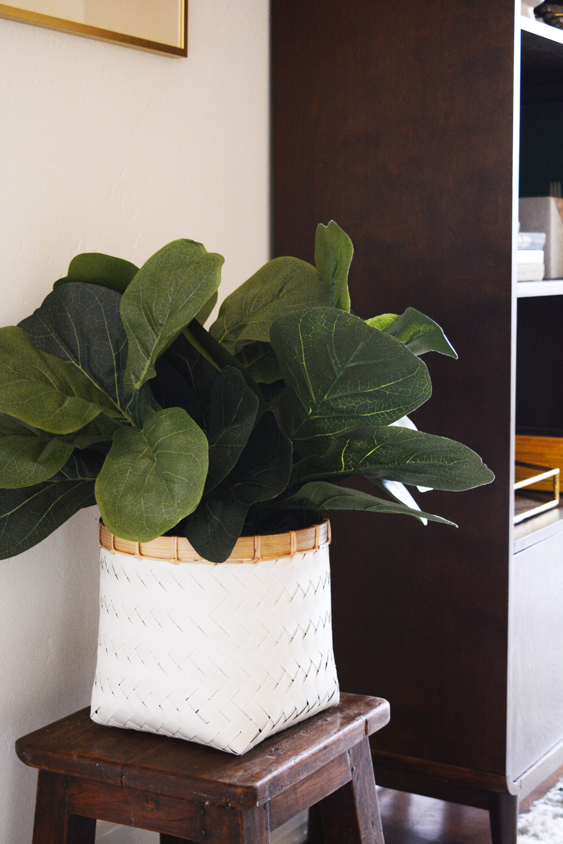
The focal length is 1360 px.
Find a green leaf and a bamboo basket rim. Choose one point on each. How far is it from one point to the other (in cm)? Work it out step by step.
Green leaf: at (397, 458), depth ~ 142.8 cm
Bamboo basket rim: at (238, 553), depth ~ 144.3 cm
Gap in the image plane ~ 19.5 cm
Depth gap = 144.3 - 142.8 = 1.5 cm
Distance = sqrt(gap in the image plane**2 + depth gap**2) = sqrt(19.5**2 + 1.5**2) = 19.6 cm
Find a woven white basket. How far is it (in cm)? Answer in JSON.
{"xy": [214, 637], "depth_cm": 143.8}
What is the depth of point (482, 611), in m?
1.90
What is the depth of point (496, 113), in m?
1.83
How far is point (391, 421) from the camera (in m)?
1.39
